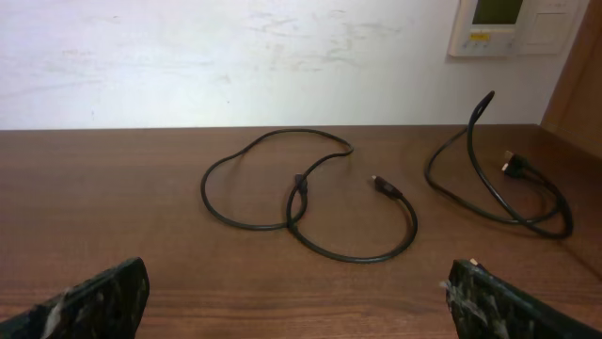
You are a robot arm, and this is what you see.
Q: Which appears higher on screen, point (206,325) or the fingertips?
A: the fingertips
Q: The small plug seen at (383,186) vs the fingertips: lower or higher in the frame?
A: higher
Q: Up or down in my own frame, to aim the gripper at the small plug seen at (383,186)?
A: down
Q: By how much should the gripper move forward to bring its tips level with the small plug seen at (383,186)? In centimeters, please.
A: 30.2 centimeters
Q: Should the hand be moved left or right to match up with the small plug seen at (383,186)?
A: right
